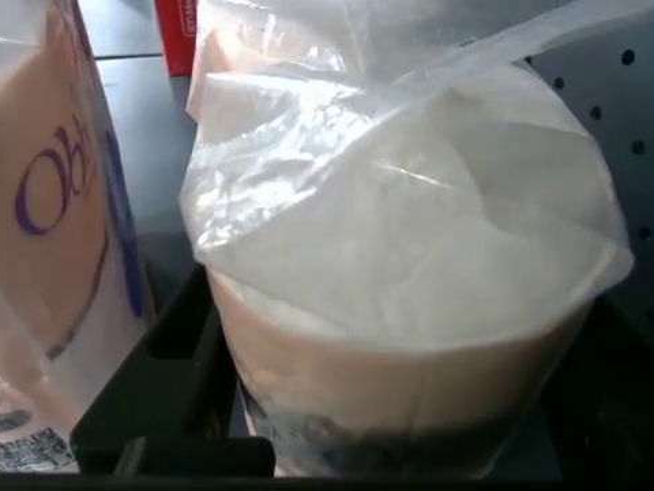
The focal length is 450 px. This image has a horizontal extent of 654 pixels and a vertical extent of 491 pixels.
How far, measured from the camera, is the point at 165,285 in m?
0.285

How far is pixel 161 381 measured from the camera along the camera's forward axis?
79 millimetres

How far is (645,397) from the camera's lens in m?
0.072

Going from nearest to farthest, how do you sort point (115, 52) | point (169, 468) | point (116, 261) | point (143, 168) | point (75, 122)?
point (169, 468) < point (75, 122) < point (116, 261) < point (143, 168) < point (115, 52)

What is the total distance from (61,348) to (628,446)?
0.480ft

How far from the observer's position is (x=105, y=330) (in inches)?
6.32

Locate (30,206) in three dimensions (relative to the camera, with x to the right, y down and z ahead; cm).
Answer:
(-7.2, -0.9, 11.1)

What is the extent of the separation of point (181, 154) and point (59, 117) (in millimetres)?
268

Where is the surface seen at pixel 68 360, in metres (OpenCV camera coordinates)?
(-0.082, 0.037, 0.144)

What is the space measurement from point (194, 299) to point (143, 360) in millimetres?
18

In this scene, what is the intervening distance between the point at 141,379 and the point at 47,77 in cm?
7.8

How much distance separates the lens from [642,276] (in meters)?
0.196

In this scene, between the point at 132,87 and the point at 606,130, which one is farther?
the point at 132,87

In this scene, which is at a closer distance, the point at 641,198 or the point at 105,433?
the point at 105,433

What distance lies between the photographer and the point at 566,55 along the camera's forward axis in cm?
21.5

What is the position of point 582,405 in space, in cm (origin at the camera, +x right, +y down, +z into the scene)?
(4.7, 2.9, 7.9)

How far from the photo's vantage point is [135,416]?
0.072 m

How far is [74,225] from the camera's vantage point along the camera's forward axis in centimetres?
13.1

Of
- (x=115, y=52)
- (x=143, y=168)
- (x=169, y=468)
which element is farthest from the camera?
(x=115, y=52)

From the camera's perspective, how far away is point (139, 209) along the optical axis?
331mm

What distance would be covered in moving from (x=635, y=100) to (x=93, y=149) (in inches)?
8.39

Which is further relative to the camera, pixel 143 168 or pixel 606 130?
pixel 143 168

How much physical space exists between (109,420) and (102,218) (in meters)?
0.095
